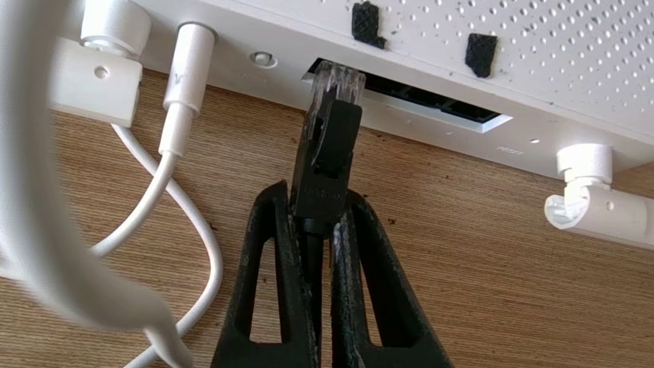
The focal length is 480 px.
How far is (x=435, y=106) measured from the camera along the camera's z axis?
0.142 meters

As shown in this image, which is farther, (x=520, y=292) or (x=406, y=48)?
(x=520, y=292)

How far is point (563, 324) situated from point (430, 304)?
2.01 inches

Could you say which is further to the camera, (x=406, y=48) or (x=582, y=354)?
(x=582, y=354)

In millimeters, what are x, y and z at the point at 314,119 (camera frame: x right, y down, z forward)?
(-4, -16, 119)

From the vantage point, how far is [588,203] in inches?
5.68

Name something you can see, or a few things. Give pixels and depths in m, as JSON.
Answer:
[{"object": "router", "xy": [535, 15], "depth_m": 0.138}]

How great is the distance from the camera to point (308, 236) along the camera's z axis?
0.367ft

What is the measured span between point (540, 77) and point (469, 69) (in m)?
0.022

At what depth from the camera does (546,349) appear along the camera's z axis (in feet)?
0.517

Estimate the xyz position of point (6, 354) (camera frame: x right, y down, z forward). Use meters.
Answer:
(-0.072, 0.038, 0.096)

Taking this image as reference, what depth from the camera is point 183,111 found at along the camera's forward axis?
0.105 m

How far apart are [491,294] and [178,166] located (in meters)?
0.104

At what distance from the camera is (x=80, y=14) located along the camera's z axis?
10.4 cm

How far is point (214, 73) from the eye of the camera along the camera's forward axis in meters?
0.127

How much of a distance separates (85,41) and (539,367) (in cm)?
15.9

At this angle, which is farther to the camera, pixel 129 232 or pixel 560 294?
pixel 560 294

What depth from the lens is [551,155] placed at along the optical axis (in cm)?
16.0
